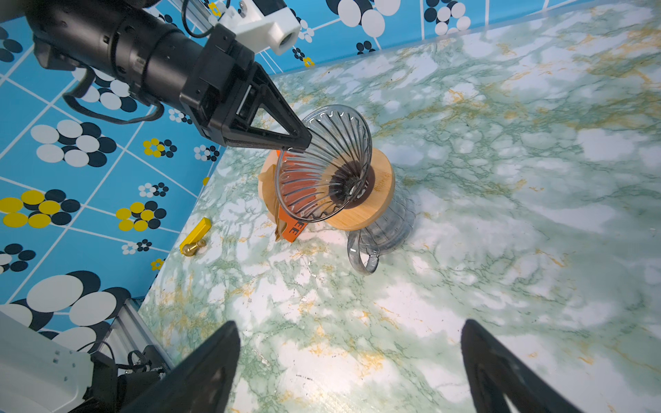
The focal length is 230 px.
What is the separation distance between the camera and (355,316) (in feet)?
1.032

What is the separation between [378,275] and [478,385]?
247mm

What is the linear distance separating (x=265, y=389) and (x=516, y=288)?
35.6 centimetres

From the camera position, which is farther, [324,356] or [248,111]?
[324,356]

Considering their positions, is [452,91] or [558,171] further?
[452,91]

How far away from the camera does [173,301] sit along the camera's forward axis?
0.518m

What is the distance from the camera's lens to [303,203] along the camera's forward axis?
0.782ft

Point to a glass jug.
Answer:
[387,233]

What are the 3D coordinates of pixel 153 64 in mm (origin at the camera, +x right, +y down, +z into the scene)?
(-152, -98, 178)

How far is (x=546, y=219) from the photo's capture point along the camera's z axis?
25.8 centimetres

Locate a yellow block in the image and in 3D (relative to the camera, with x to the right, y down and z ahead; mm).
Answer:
[195, 235], at (-375, 80, 556)

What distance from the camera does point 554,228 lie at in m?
0.251

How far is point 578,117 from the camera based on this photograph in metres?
0.282

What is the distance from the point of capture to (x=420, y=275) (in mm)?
296

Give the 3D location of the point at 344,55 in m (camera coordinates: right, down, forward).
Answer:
(-0.014, -0.362, 0.614)

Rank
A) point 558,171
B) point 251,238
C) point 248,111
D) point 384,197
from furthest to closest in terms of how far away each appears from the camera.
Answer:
point 251,238 → point 558,171 → point 384,197 → point 248,111

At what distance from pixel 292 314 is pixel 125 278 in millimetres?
564

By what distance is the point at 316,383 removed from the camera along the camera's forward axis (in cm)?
30.4

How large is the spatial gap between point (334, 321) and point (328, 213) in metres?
0.176
